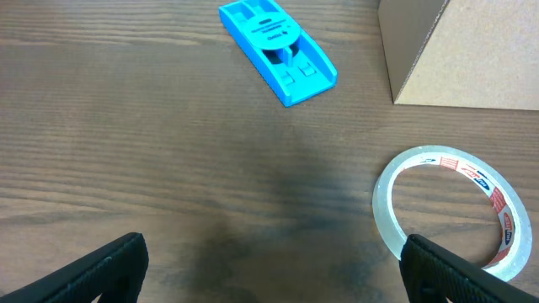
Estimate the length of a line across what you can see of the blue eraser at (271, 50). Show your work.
Physical size: about 5.3 cm
Edges: (254, 64), (301, 28)
Size in the image = sqrt((301 - 254)^2 + (64 - 28)^2) = 59 px
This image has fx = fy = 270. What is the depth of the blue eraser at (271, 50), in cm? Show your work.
Distance = focal length * physical size / size in the image = 270 * 5.3 / 59 = 24.3 cm
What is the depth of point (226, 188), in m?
0.199
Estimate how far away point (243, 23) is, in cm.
25.5
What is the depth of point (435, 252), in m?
0.079
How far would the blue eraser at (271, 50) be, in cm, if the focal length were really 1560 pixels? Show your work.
Distance = focal length * physical size / size in the image = 1560 * 5.3 / 59 = 140.1 cm
